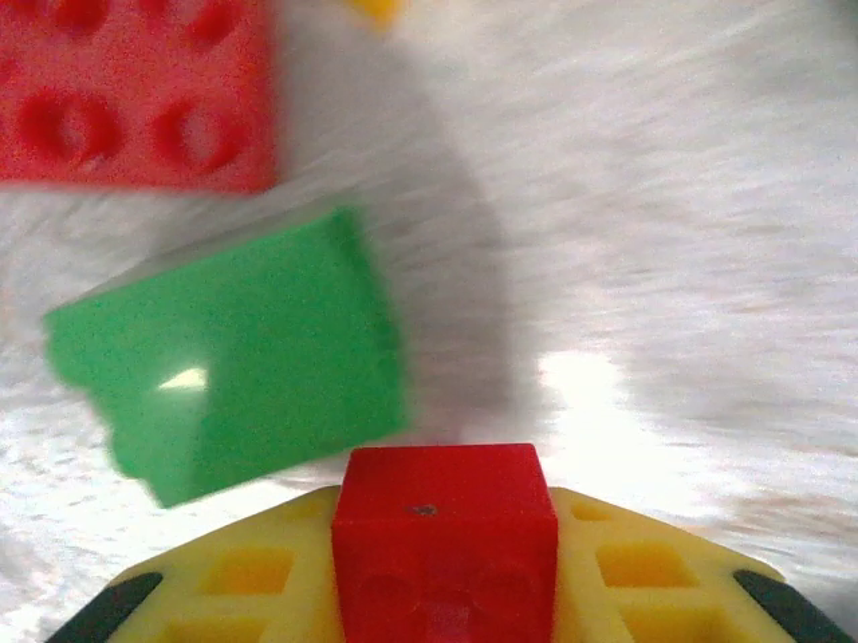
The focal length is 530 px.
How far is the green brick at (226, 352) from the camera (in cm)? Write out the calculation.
Physical size ≈ 3.1 cm
Edge pixels: (194, 260), (269, 473)
Size in pixels = √((269 − 194)² + (473 − 260)²) = 226 px
Depth = focal length × physical size / size in pixels = 530 × 3.1 / 226 = 7.3 cm
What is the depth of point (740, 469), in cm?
12.0
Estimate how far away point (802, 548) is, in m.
0.13
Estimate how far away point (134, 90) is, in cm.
6.7
